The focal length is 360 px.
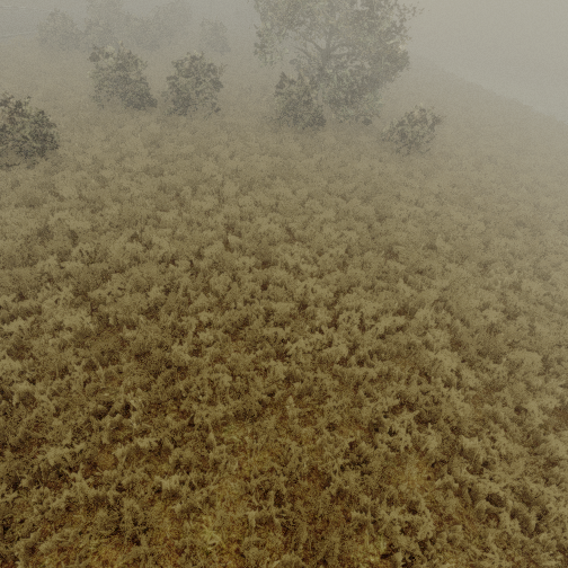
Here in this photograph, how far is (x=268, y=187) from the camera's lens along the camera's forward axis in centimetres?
1361

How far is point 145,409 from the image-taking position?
21.7ft

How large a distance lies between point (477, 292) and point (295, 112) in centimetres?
1405

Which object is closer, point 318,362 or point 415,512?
point 415,512

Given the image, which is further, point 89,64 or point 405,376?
point 89,64

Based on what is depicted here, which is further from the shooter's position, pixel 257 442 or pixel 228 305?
pixel 228 305

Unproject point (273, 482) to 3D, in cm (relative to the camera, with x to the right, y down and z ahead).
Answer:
(-15, 307, 580)

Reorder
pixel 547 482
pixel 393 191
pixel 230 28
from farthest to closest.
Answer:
pixel 230 28 > pixel 393 191 > pixel 547 482

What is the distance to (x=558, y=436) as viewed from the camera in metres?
6.94

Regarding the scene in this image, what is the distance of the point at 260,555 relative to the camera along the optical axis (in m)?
5.17

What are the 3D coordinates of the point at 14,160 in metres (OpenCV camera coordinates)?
(-9.26, -4.28, 12.53)

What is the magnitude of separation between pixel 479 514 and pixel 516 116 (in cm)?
3095

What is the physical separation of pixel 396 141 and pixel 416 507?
1622 cm

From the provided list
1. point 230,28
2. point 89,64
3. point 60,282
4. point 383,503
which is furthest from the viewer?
point 230,28

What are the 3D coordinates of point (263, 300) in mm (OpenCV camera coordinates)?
(-488, 371, 8753)

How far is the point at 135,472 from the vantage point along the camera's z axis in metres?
5.95

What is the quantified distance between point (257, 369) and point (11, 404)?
4298 millimetres

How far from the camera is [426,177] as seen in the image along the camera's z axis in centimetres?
1597

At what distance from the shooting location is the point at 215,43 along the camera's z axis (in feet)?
102

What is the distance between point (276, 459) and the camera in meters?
6.30

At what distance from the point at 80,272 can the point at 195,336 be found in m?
3.51
